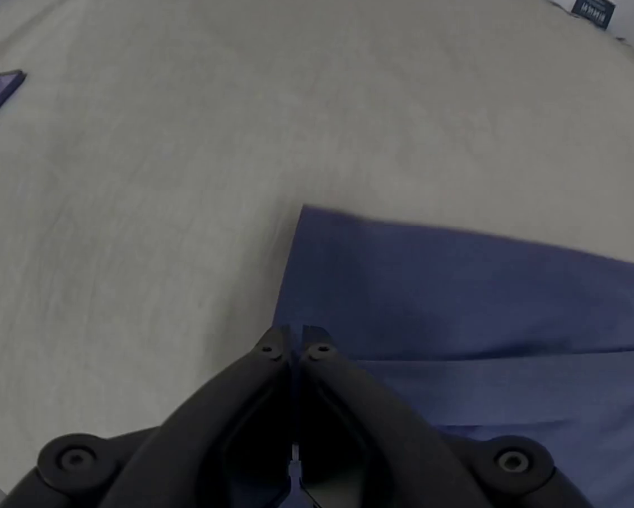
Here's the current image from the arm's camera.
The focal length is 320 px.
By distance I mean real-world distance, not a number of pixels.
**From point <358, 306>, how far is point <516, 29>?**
50.9 centimetres.

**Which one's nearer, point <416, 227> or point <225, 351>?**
Point <225, 351>.

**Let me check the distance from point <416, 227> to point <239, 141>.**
11.7 centimetres.

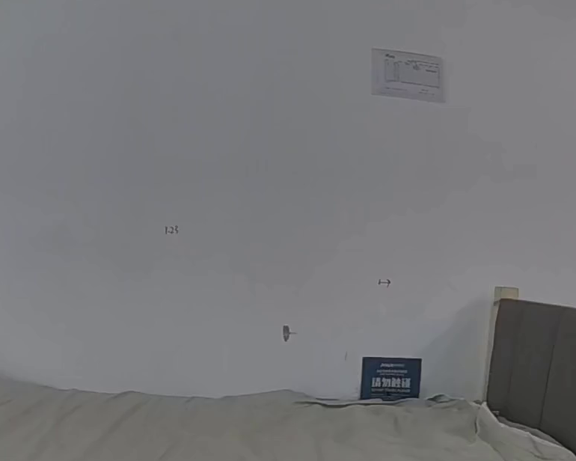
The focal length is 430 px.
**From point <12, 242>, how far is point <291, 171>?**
91.2 centimetres.

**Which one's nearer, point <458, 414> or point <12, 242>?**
Point <458, 414>.

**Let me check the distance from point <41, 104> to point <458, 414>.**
155.2 centimetres.

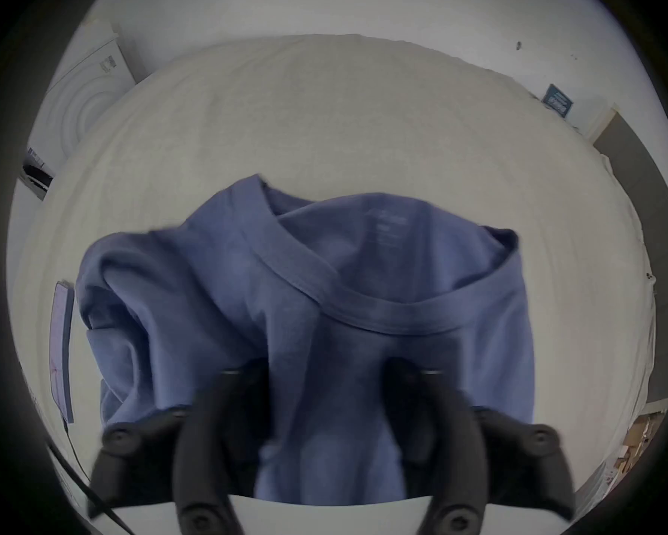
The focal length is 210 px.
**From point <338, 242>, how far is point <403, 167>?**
7.7 centimetres.

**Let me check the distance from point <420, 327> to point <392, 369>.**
3.5 centimetres.

